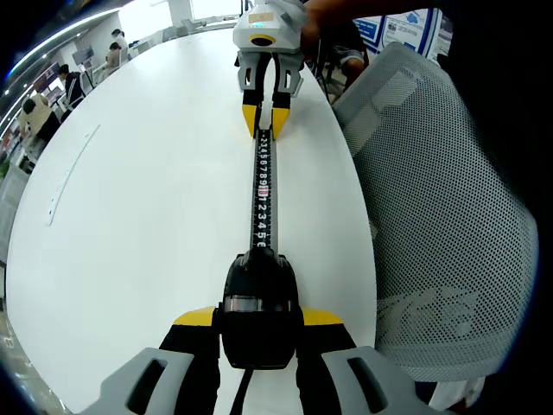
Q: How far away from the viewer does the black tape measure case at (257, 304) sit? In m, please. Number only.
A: 0.087
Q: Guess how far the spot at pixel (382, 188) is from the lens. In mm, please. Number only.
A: 222
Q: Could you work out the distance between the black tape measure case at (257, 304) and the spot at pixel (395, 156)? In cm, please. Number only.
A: 25.1
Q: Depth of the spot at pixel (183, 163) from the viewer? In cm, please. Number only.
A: 23.1
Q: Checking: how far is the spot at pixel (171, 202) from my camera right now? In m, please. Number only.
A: 0.207
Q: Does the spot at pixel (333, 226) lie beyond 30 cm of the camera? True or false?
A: false
